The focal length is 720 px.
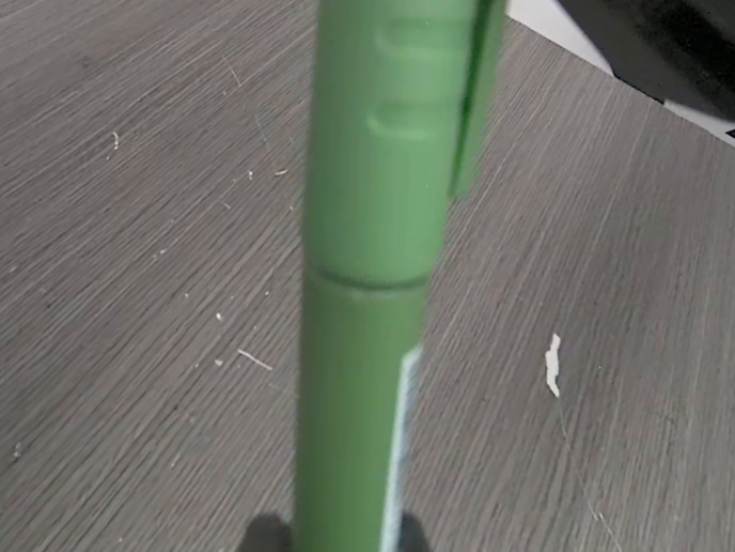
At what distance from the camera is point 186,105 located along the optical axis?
0.397m

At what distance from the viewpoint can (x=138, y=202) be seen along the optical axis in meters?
0.347

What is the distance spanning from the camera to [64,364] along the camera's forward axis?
0.290m

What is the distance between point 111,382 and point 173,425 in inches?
1.19

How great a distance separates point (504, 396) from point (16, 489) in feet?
0.686

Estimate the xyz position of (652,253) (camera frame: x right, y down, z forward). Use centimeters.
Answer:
(17.0, -1.7, 44.7)

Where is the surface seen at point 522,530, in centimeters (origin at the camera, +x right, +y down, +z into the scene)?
(6.2, 9.3, 31.6)

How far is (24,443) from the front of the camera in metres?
0.269

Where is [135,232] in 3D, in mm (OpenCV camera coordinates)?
(-112, -21, 337)

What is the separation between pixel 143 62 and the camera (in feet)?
1.334

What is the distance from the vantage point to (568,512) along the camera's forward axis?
1.075 feet

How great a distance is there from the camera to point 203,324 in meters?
0.321

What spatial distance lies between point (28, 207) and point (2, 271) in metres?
0.035

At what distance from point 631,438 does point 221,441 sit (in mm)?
193

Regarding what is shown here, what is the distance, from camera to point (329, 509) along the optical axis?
76mm

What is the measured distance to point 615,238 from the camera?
1.460 feet
